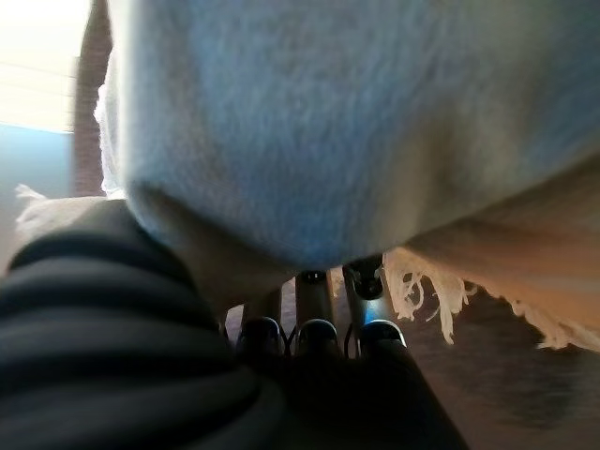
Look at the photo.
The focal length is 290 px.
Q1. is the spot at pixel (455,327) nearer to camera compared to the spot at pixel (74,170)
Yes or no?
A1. Yes.

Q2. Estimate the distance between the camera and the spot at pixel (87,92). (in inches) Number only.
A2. 23.7

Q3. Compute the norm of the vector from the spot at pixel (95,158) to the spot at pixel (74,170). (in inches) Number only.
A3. 1.7

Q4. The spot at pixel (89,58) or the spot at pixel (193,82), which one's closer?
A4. spot at pixel (193,82)

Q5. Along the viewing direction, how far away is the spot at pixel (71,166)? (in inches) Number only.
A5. 23.6

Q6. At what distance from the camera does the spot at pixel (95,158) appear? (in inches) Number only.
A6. 23.2

